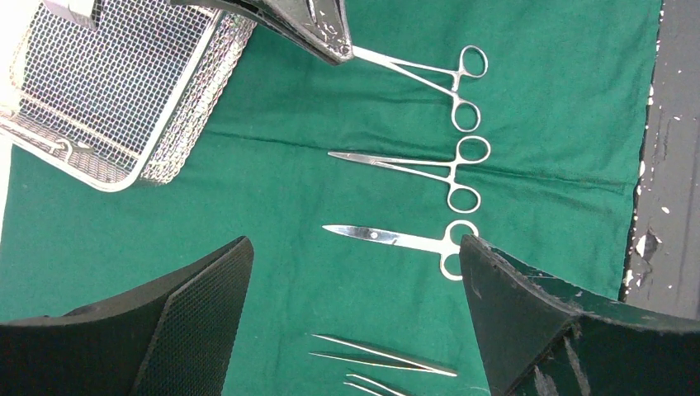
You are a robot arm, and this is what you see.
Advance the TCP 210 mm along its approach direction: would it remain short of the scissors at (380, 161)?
No.
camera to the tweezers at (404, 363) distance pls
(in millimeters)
It's about 315 mm away.
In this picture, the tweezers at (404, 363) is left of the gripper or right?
Right, I think.
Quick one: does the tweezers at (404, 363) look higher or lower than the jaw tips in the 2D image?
In the 2D image, the tweezers at (404, 363) appears lower than the jaw tips.
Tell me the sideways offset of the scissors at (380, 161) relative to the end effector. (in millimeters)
Estimate: 21 mm right.
